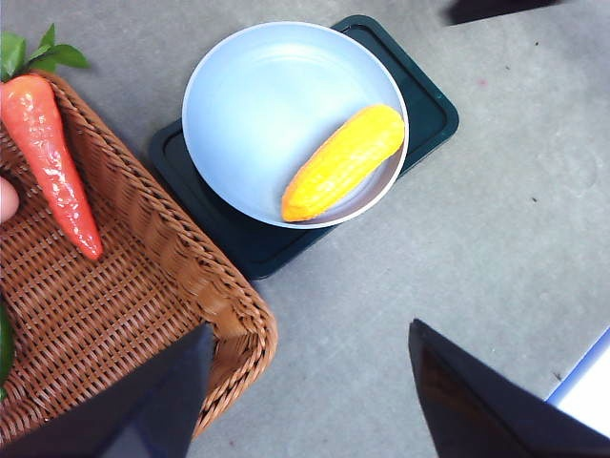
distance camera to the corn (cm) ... 35.5
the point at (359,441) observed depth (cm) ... 34.7
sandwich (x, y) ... can't see any sandwich
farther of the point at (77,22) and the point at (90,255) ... point at (77,22)
